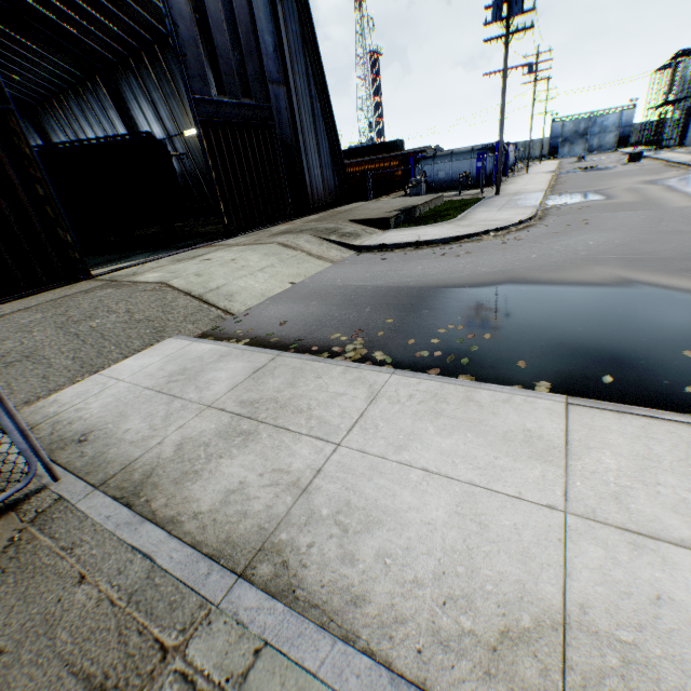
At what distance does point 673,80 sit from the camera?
1430 inches

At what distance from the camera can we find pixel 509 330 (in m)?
5.36

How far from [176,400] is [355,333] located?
300 cm

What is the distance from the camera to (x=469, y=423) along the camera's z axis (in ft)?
10.9

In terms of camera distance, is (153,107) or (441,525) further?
(153,107)

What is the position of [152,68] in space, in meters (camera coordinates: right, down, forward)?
(-12.98, -18.65, 23.27)

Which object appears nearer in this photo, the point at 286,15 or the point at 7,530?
the point at 7,530

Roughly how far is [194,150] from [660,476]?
103 ft

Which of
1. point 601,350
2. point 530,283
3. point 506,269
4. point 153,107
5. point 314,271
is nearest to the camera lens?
point 601,350

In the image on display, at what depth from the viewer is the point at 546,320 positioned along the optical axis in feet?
18.1

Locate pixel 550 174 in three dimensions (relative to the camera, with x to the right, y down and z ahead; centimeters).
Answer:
(1736, -1452, 2931)

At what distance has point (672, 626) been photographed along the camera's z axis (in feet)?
5.84

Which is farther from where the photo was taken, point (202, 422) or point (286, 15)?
point (286, 15)

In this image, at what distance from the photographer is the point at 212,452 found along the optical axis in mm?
3451

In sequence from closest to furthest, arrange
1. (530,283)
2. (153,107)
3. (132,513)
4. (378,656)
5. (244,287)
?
(378,656), (132,513), (530,283), (244,287), (153,107)

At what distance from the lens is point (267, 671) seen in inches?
72.6

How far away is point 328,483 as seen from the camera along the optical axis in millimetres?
2914

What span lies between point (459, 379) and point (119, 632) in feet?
11.7

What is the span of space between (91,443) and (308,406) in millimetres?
2455

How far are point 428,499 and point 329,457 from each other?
0.96 m

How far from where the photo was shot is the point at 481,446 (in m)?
3.05

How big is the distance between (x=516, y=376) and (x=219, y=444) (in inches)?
139

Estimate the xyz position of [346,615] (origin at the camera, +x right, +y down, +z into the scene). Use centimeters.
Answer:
(0, 158, 202)
